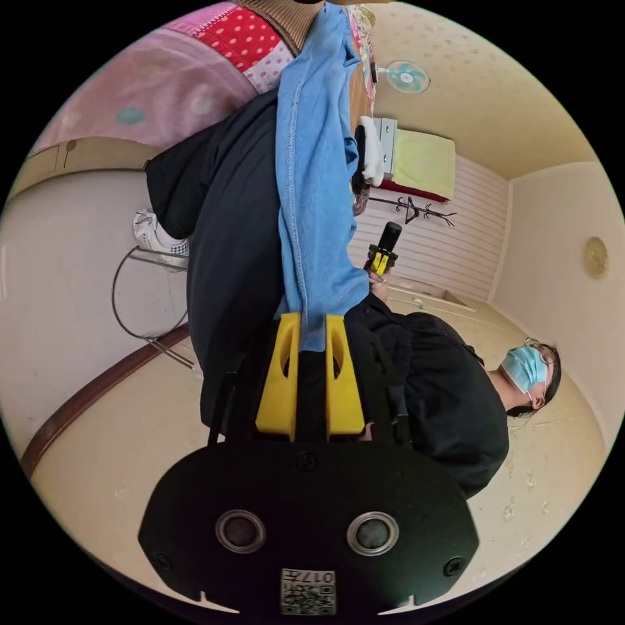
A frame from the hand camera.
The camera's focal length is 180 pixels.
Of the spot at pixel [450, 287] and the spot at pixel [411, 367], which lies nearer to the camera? the spot at pixel [411, 367]
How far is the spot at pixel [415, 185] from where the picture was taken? 5.5 feet
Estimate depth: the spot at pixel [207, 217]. 0.6 feet
